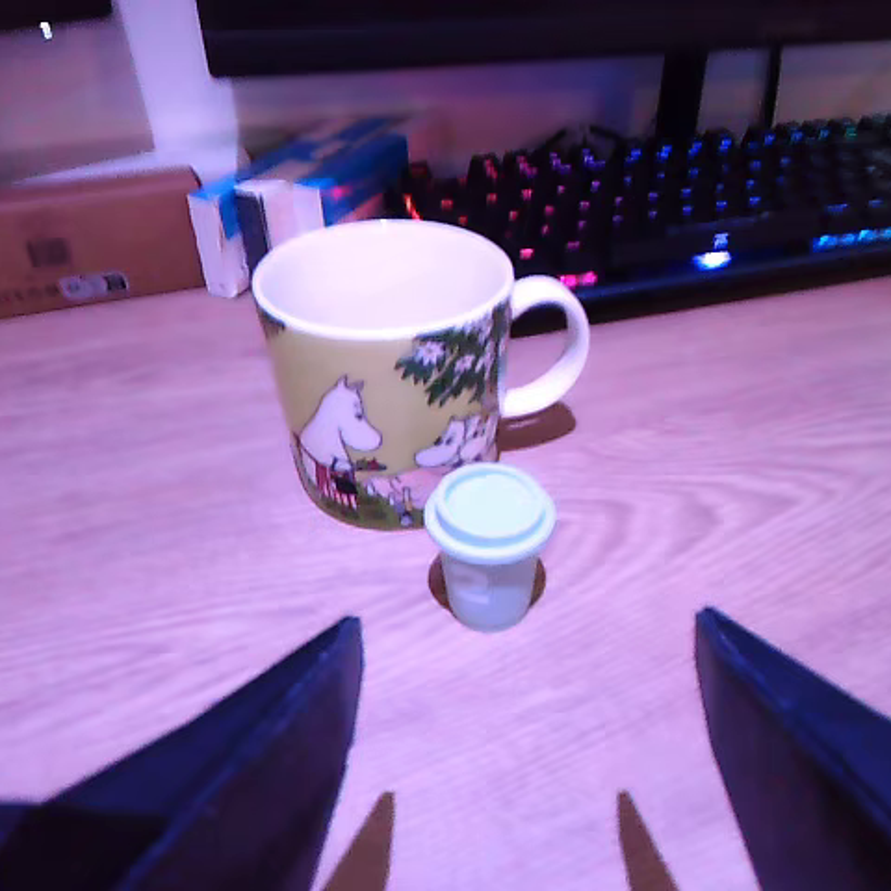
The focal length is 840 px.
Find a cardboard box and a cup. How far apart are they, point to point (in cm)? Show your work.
Cardboard box: at (43, 244), depth ≈ 38.9 cm
Cup: at (385, 362), depth ≈ 23.8 cm
Offset across the image ≈ 19.0 cm
Depth offset = 38.9 - 23.8 = 15.1 cm
Distance = √(offset across the image² + depth offset²) = √(19.0² + 15.1²) = 24.3 cm
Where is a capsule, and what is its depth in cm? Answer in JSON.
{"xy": [487, 546], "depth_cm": 22.4}
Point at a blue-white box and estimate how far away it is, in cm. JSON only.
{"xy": [292, 186], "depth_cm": 40.8}
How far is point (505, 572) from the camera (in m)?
0.230
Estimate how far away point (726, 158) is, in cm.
46.4
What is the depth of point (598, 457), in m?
0.318
